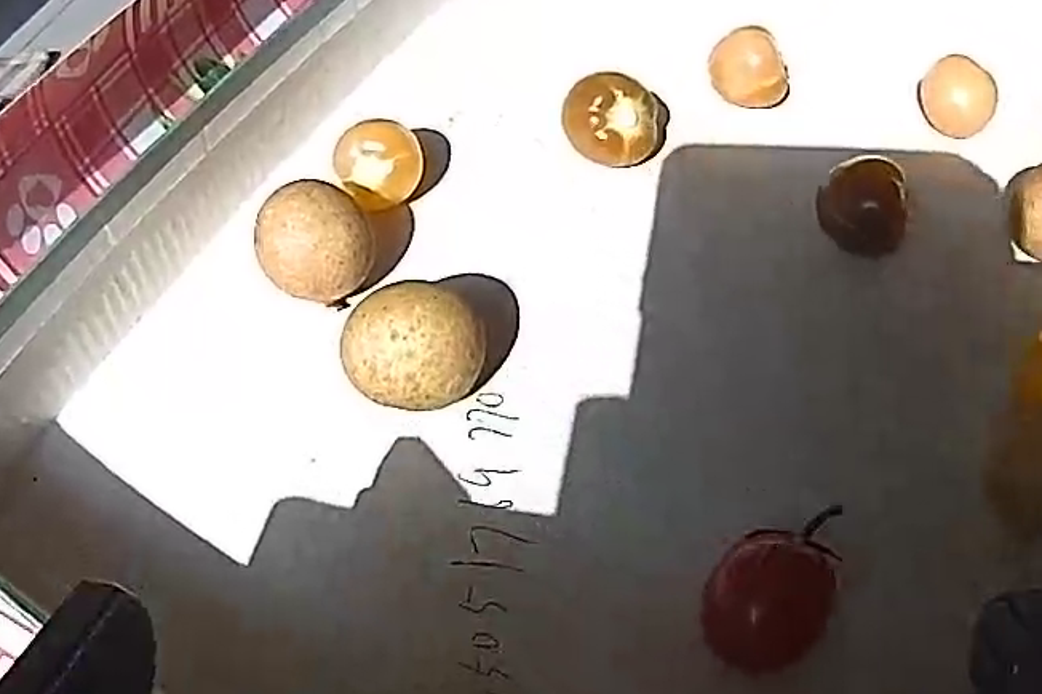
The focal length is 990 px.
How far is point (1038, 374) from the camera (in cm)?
18.5
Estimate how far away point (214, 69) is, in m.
0.241
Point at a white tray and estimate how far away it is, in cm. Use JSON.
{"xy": [152, 422], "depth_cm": 18.9}
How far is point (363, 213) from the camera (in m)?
0.204
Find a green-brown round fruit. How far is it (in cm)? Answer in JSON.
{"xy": [409, 335], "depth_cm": 17.7}
